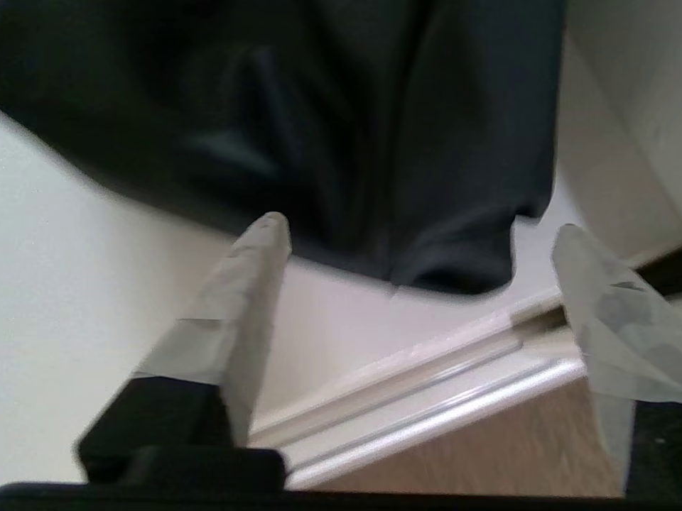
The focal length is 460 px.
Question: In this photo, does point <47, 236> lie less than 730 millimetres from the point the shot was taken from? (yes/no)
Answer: yes

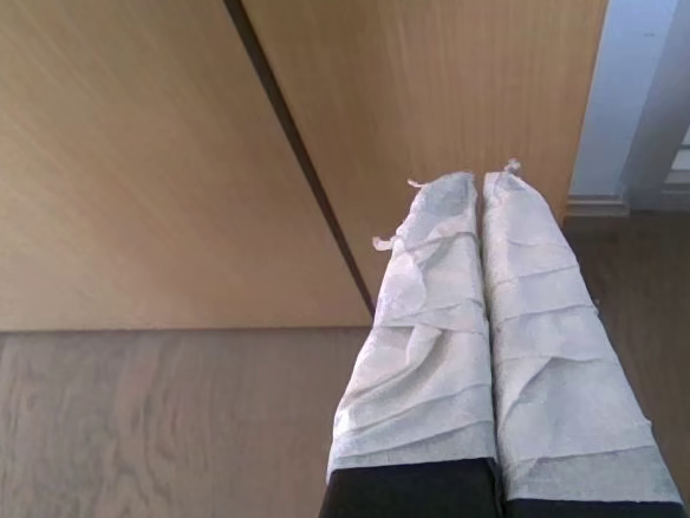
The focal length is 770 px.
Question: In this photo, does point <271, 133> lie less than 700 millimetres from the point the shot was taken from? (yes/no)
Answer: yes

